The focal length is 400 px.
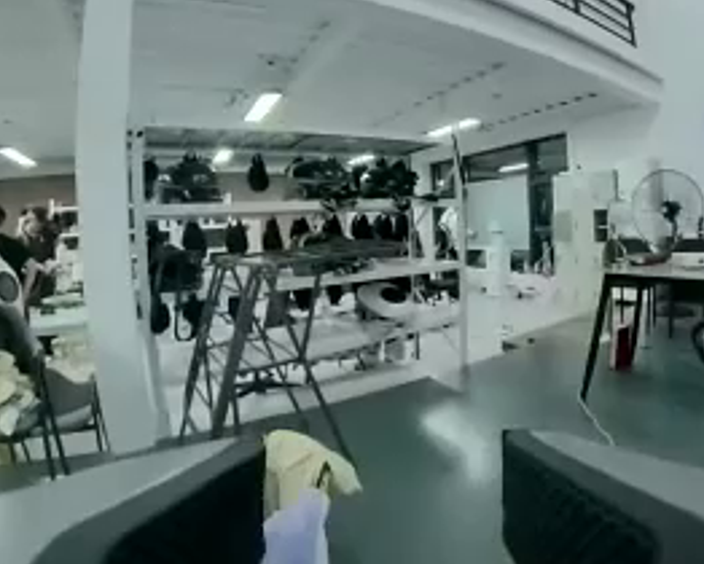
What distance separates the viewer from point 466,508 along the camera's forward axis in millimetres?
1331

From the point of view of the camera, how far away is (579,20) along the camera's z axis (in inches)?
111.63

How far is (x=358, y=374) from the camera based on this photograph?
3052 mm

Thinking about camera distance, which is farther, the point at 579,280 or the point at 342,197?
the point at 579,280

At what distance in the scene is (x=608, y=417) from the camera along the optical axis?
1790 mm

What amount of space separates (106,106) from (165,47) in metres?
1.824

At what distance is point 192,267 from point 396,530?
4.677 ft

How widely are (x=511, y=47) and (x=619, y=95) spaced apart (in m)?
2.032

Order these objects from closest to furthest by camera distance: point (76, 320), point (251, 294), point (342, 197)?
1. point (251, 294)
2. point (342, 197)
3. point (76, 320)

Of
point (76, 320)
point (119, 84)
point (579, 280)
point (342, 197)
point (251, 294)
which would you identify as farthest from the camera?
point (579, 280)

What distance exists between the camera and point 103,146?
158.0 centimetres

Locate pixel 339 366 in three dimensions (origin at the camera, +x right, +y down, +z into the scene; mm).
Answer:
(-104, 708, 3380)

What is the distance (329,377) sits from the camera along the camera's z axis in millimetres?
3057

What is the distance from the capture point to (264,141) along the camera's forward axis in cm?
244.8

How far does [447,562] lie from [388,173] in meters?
2.137

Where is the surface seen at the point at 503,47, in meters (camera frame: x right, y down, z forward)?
(1.159, -1.804, 2.679)

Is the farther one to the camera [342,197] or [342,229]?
[342,229]

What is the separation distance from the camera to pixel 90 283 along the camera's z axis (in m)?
1.627

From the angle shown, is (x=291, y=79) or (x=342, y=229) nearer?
(x=342, y=229)

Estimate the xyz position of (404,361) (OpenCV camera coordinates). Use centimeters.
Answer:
(42.3, 65.5, 330.1)

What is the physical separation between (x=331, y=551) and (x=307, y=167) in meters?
1.861

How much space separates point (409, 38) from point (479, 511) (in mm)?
3405

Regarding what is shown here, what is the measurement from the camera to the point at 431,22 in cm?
232.6
